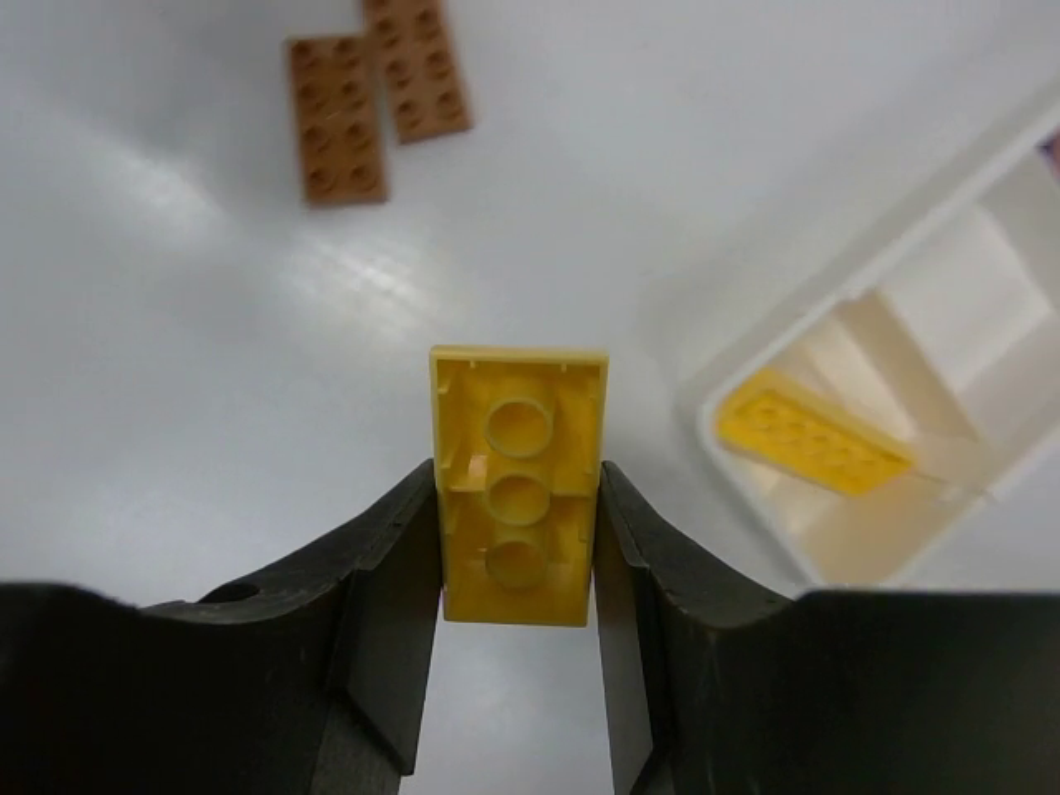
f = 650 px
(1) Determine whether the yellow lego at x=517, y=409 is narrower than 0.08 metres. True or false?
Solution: true
